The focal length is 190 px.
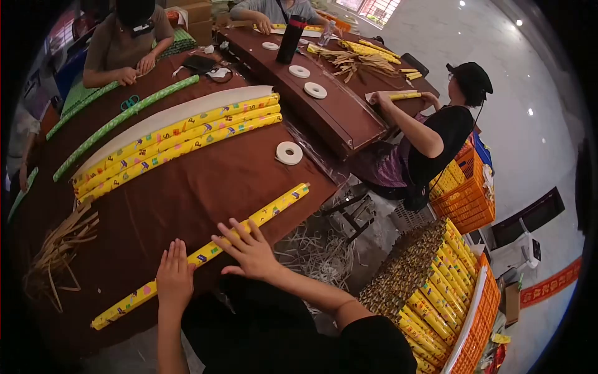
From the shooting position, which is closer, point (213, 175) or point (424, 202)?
point (213, 175)

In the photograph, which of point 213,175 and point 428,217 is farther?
point 428,217

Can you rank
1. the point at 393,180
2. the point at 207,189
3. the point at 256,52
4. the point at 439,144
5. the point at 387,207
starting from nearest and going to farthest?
the point at 207,189, the point at 439,144, the point at 256,52, the point at 393,180, the point at 387,207

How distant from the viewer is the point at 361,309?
1.106ft

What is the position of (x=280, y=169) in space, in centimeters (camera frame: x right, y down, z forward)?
(-4.9, -4.7, 50.2)

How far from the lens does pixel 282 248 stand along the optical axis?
1.175 metres

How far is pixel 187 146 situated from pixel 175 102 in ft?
0.765

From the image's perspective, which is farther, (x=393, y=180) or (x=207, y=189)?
(x=393, y=180)

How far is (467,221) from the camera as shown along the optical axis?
39.38 inches

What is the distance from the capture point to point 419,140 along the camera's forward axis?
531 mm

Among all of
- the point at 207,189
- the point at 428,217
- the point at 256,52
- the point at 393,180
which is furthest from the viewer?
the point at 428,217

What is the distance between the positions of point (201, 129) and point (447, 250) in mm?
929

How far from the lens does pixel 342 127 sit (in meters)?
0.567

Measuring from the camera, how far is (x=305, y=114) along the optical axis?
1.917 feet

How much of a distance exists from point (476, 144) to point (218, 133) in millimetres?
2256

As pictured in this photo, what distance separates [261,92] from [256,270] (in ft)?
1.666

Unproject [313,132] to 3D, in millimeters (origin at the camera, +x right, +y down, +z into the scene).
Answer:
(47, -173, 583)

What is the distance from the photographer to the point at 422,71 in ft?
5.280

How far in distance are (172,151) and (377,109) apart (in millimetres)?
743

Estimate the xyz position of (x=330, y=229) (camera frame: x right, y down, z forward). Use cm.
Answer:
(22.6, 29.9, 134.7)

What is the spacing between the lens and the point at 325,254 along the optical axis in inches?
48.80

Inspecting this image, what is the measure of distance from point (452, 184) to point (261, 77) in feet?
5.072

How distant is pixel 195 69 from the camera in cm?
60.0
